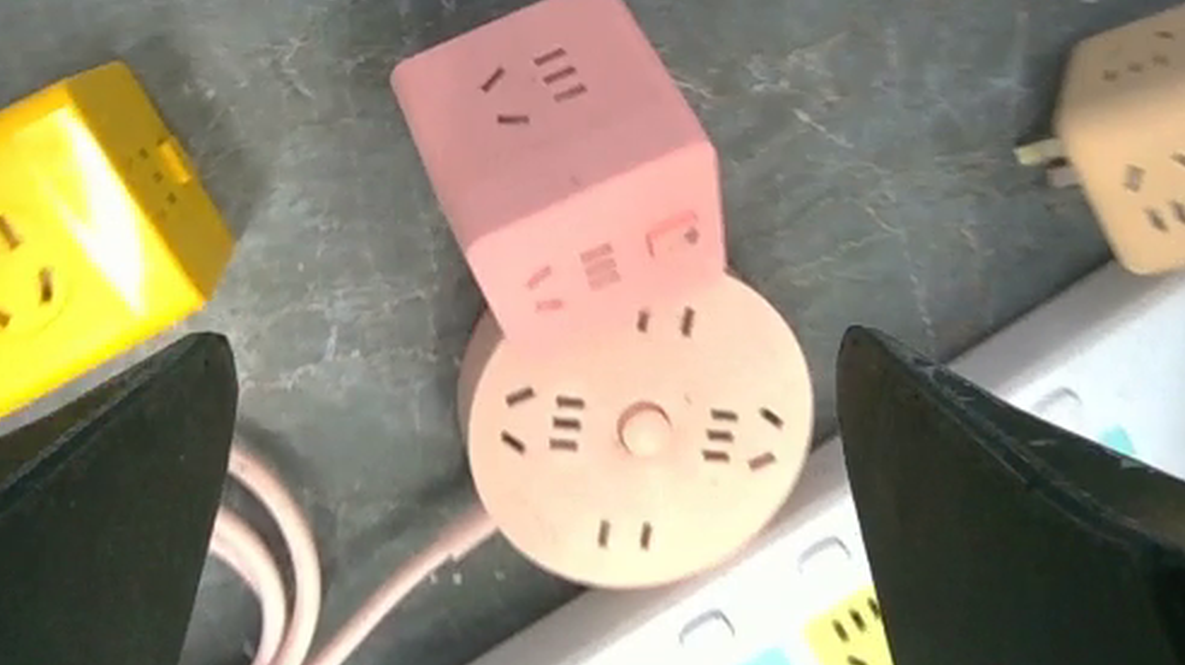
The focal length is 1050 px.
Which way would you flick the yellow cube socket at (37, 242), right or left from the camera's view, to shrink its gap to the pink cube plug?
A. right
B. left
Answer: A
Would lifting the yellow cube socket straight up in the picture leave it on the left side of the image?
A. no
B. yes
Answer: B
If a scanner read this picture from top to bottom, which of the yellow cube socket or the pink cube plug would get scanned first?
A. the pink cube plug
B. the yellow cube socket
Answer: A
